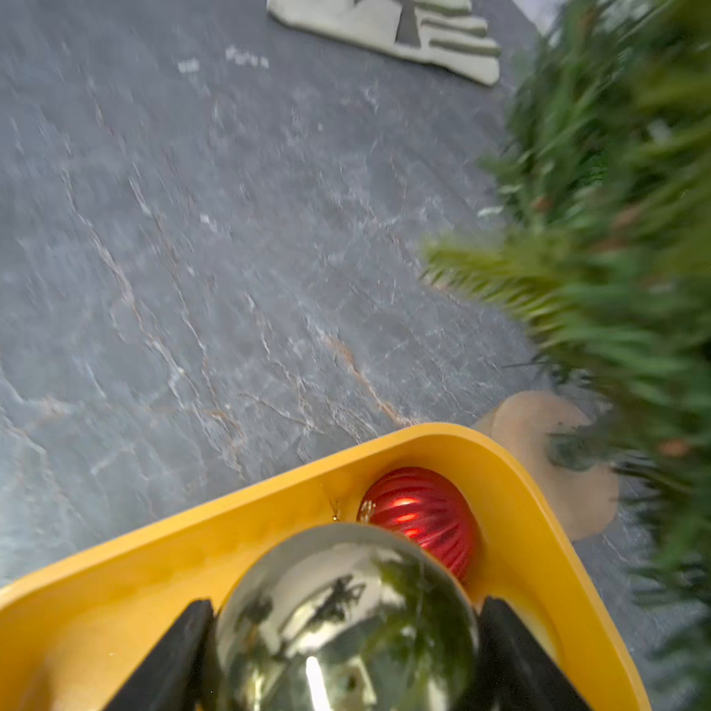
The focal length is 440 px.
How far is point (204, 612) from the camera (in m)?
0.08
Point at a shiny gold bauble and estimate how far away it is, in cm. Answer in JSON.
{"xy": [347, 650], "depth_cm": 6.8}
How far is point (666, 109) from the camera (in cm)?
7.4
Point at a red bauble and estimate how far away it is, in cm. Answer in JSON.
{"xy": [422, 519], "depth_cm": 19.5}
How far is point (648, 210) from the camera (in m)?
0.07
